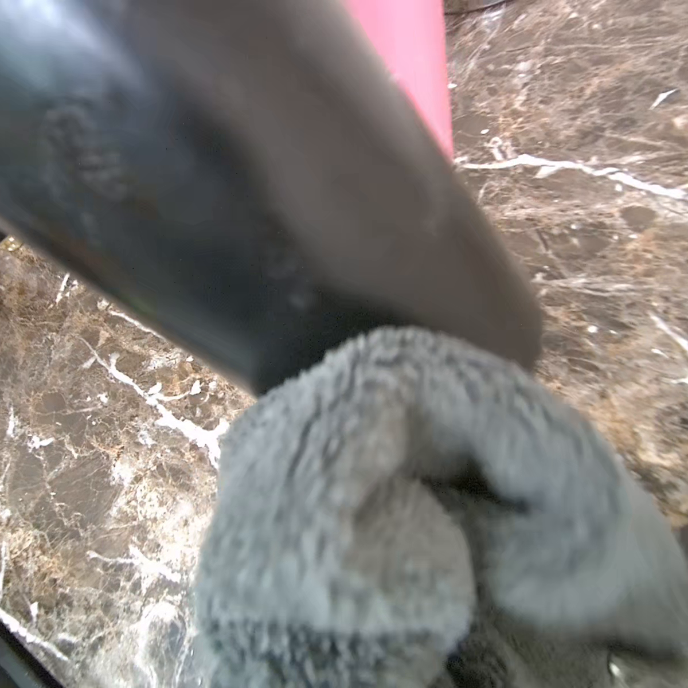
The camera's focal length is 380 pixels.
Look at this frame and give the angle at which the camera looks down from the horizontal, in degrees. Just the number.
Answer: 61
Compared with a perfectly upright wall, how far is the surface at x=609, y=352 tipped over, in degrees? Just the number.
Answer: 90
